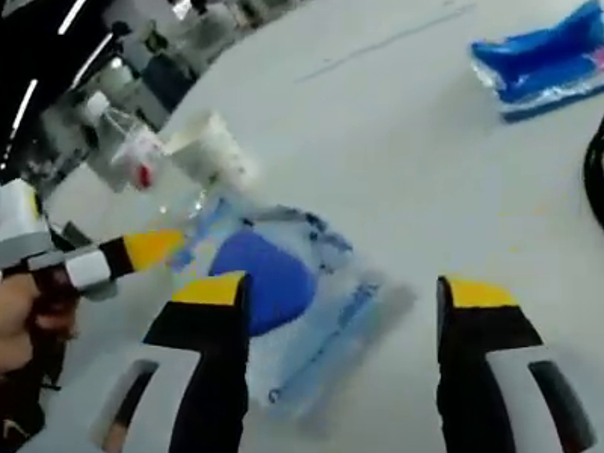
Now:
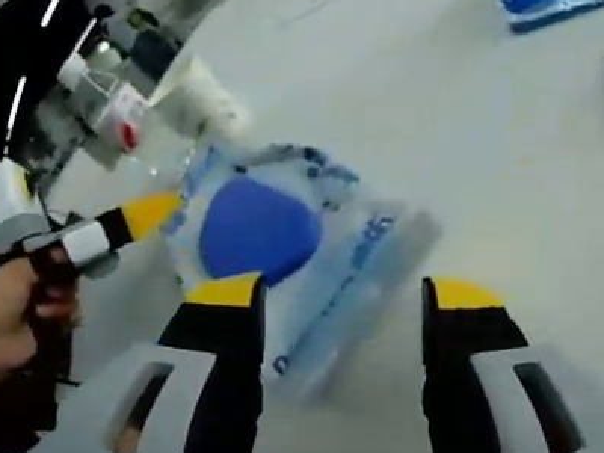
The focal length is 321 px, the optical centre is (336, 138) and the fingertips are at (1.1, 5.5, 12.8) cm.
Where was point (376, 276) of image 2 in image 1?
[359, 333]
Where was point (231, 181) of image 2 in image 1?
[239, 233]
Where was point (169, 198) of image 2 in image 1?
[174, 234]
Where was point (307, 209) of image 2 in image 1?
[305, 269]
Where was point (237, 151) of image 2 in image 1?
[246, 205]
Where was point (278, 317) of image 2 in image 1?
[272, 357]
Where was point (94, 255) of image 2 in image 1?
[95, 282]
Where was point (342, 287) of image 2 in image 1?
[329, 339]
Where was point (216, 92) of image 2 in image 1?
[229, 147]
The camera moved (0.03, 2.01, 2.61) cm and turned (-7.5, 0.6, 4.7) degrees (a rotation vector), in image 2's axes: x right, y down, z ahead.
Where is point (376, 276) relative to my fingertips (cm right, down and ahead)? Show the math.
Same point in image 1: (359, 333)
Lens distortion: too large to triangulate
Depth ≈ 13.1 cm
Right of the camera ≈ 1.7 cm
Down from the camera ≈ 6.0 cm
Offset = (right, down, depth) − fingertips = (1.7, 6.0, 13.1) − (1.1, 5.5, 12.8) = (0.6, 0.5, 0.3) cm
Would closing now pinch that exact spot? yes
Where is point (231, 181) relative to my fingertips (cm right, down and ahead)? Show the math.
Same point in image 1: (239, 233)
Lens distortion: too large to triangulate
Depth ≈ 23.3 cm
Right of the camera ≈ -8.0 cm
Down from the camera ≈ 3.3 cm
Offset = (right, down, depth) − fingertips = (-8.0, 3.3, 23.3) − (1.1, 5.5, 12.8) = (-9.1, -2.2, 10.5) cm
Would closing now pinch that exact spot? no
